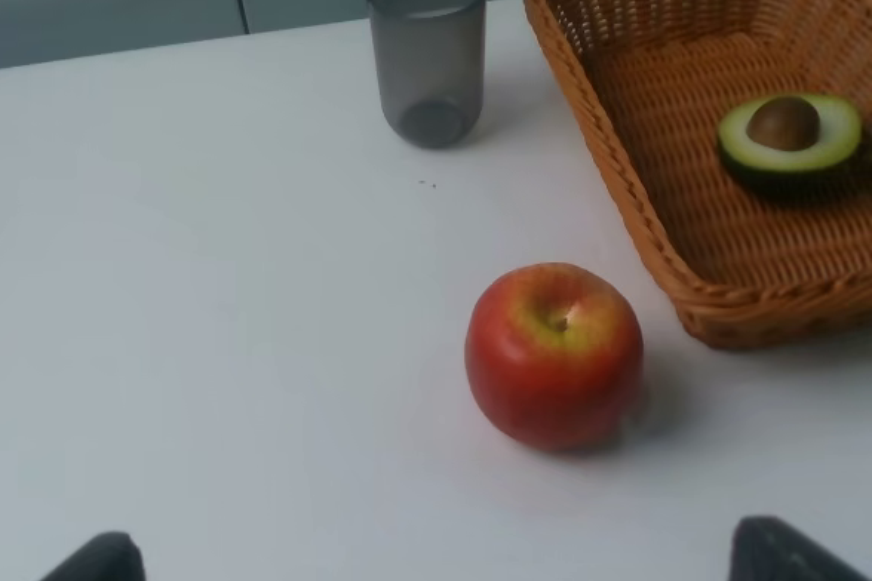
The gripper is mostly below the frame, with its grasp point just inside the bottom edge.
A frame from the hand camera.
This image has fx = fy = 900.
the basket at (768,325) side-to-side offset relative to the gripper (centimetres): 17 right
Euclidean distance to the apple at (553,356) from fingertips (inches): 11
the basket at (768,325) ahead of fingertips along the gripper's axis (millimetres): 286
